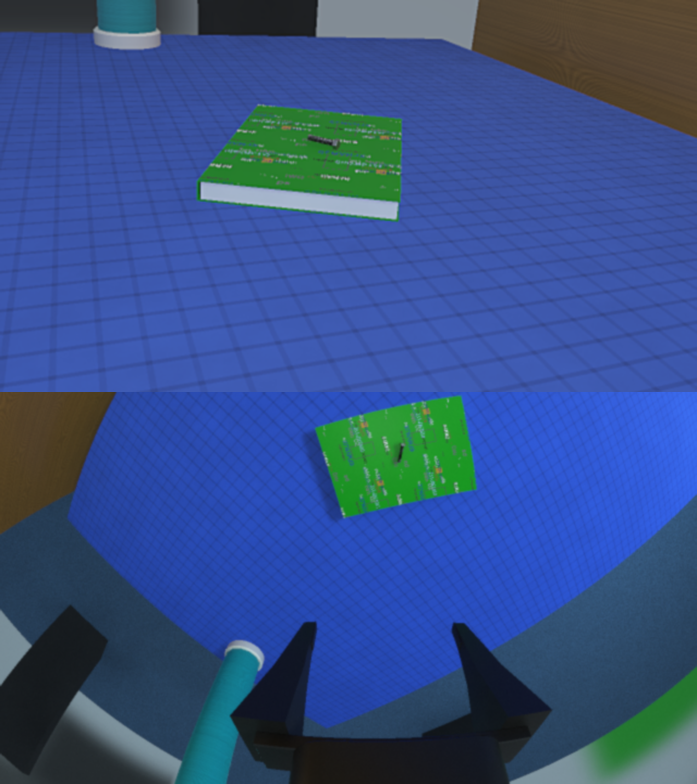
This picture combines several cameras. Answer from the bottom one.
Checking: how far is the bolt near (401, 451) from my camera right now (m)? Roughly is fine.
0.38
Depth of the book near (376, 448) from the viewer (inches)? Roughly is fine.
15
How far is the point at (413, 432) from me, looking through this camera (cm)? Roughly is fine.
36
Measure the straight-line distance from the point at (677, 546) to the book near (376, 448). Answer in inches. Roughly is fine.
97
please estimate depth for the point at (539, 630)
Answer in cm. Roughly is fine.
165
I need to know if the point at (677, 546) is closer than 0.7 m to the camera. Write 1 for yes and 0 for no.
0
